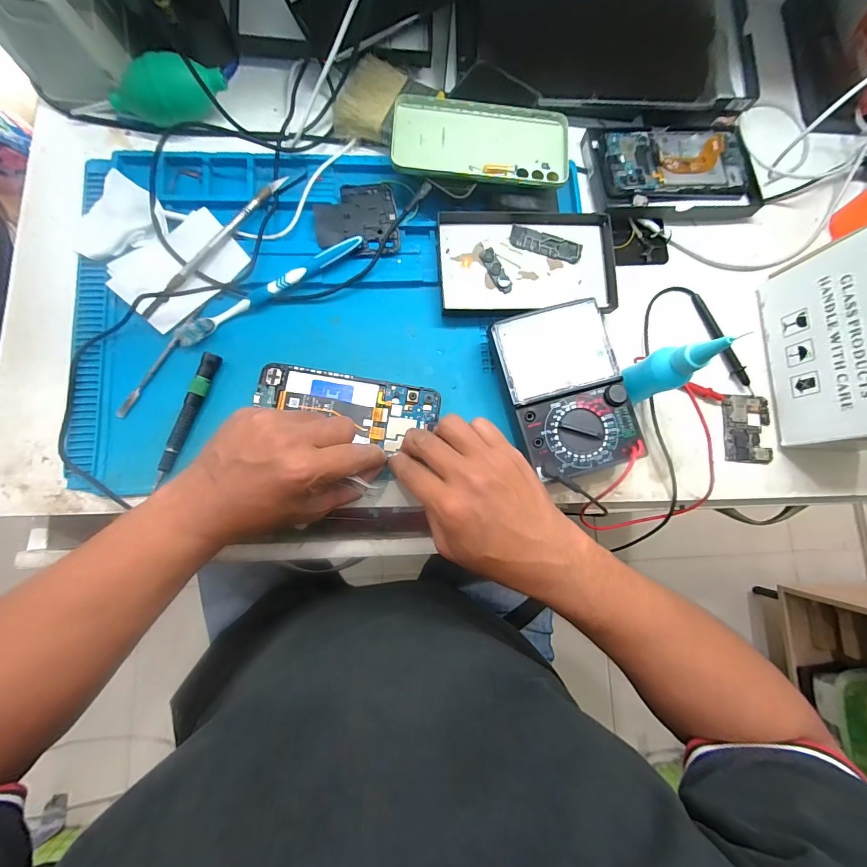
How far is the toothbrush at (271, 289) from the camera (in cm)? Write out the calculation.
Edges: (178, 340), (360, 236)
Real size parallel to the image plane ~ 19.1 cm
Apparent size = sqrt((360 - 178)**2 + (340 - 236)**2) = 210 px
Focal length ~ 390 px
Distance = focal length * real size / apparent size = 390 * 19.1 / 210 = 35.5 cm
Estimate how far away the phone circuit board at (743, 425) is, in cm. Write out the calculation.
Edges: (747, 395), (747, 463)
Real size parallel to the image plane ~ 6.8 cm
Apparent size = 463 - 395 = 68 px
Distance = focal length * real size / apparent size = 390 * 6.8 / 68 = 39.0 cm
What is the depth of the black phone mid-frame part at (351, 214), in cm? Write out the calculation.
Edges: (313, 217), (396, 217)
Real size parallel to the image plane ~ 7.9 cm
Apparent size = 396 - 313 = 83 px
Distance = focal length * real size / apparent size = 390 * 7.9 / 83 = 37.1 cm
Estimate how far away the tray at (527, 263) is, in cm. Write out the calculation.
Edges: (438, 264), (614, 262)
Real size parallel to the image plane ~ 17.3 cm
Apparent size = sqrt((614 - 438)**2 + (264 - 262)**2) = 176 px
Distance = focal length * real size / apparent size = 390 * 17.3 / 176 = 38.3 cm
